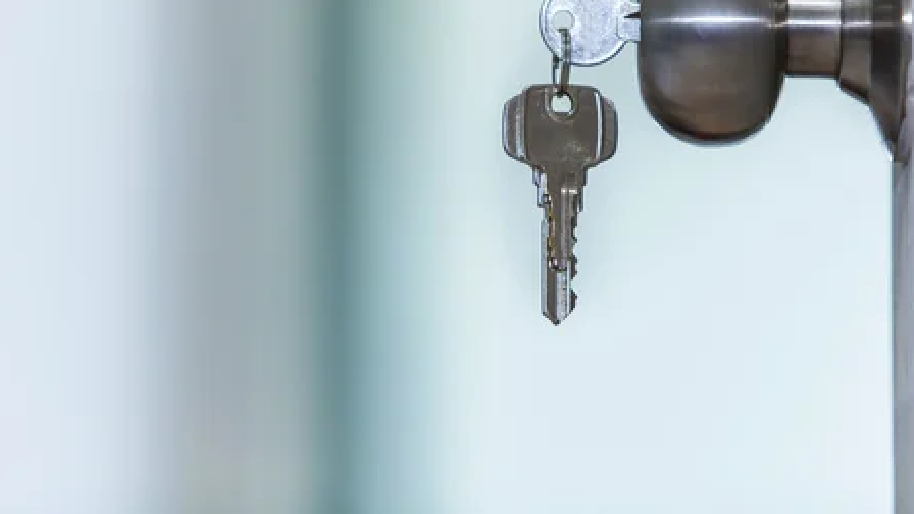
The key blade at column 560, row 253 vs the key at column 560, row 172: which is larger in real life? The key
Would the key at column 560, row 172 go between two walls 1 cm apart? No
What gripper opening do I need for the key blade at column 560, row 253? ~0.7 cm
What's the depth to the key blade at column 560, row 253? ~40.1 cm
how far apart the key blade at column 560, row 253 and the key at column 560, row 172 ~1.9 cm
